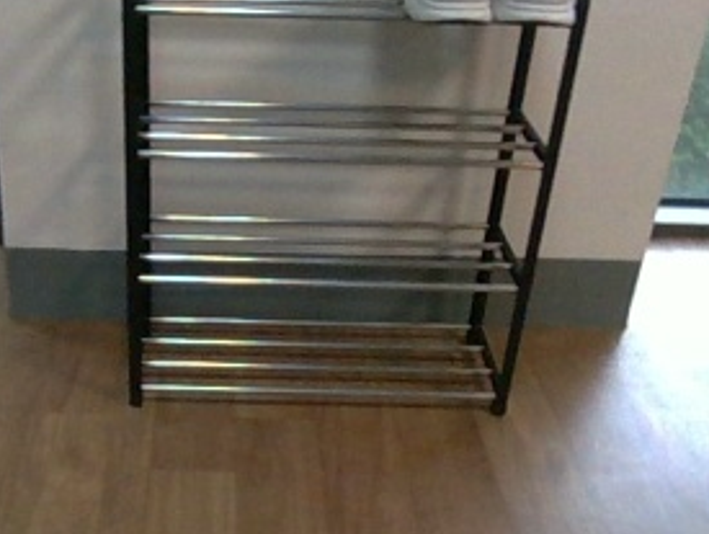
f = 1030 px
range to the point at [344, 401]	128 cm
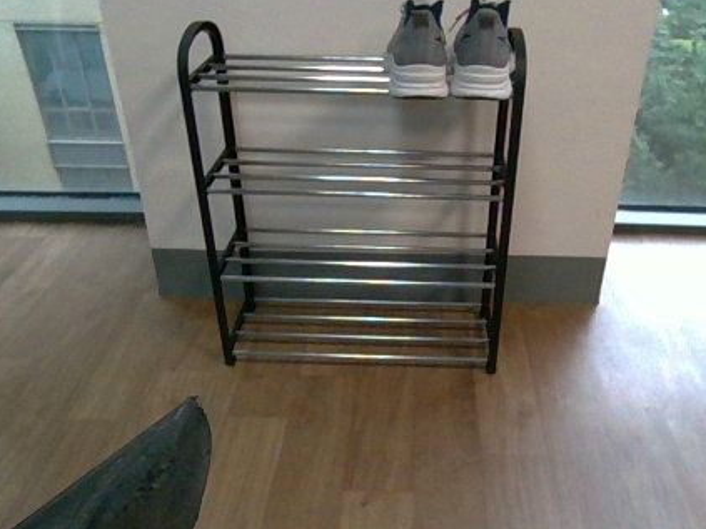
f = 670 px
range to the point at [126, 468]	8 cm
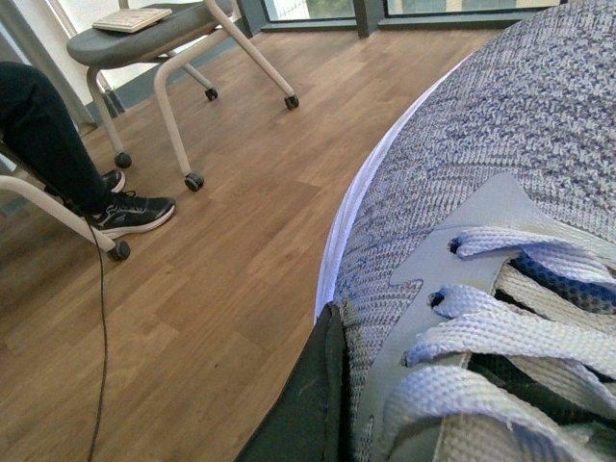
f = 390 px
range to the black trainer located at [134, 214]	109 cm
